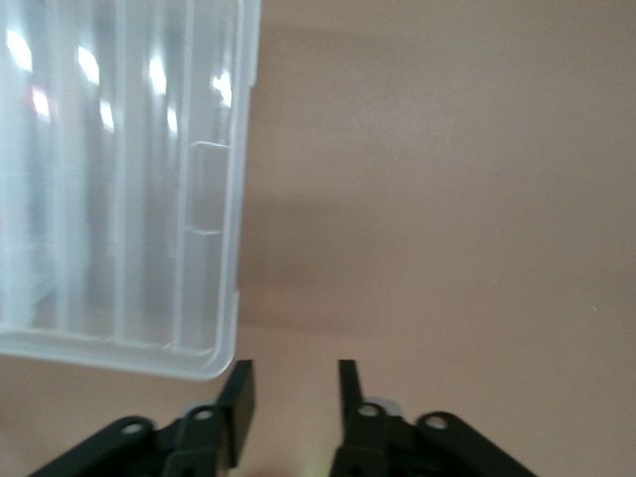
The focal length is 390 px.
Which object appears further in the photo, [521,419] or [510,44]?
[521,419]

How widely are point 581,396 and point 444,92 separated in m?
0.50

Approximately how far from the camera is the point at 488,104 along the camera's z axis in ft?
1.65

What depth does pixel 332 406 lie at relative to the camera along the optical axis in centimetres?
60.9

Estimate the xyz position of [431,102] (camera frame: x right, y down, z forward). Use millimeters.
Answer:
(146, -181, 504)

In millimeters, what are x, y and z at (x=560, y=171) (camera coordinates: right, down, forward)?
(326, -93, 516)

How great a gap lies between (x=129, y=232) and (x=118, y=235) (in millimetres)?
13

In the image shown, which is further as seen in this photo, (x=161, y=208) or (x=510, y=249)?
(x=510, y=249)

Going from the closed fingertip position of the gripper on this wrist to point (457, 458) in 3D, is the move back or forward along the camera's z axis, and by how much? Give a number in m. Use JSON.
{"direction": "back", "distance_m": 0.070}

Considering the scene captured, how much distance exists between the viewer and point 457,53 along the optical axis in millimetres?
490

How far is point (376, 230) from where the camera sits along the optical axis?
545 millimetres

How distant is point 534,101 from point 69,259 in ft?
1.97

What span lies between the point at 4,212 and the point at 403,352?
0.54 meters

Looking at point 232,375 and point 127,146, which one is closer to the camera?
point 232,375

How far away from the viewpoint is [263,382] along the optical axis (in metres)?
0.60

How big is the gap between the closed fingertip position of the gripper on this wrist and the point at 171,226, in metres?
0.30

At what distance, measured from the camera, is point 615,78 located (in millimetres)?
489

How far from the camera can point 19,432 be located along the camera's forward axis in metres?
0.64

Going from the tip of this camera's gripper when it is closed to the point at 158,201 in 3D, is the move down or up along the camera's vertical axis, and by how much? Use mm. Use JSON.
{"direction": "up", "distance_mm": 102}

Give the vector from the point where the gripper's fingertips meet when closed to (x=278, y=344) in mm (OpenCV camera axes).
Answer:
(-53, 100, 425)

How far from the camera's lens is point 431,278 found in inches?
21.91

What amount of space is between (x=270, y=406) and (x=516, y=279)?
1.388ft

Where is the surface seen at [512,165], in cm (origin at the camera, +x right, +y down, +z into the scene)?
(25.9, -10.1, 51.7)

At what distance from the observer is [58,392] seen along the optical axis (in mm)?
622

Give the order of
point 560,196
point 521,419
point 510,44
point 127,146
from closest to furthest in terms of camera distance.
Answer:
1. point 127,146
2. point 510,44
3. point 560,196
4. point 521,419

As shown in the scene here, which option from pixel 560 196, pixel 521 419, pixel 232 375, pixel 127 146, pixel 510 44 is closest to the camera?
pixel 232 375

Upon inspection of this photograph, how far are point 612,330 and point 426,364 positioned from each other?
0.28 meters
